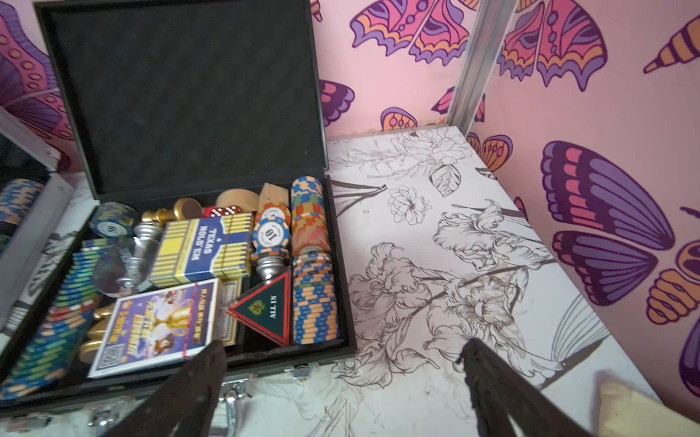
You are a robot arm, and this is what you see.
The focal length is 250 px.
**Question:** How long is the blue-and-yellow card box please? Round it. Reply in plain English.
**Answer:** Maybe 4 in.

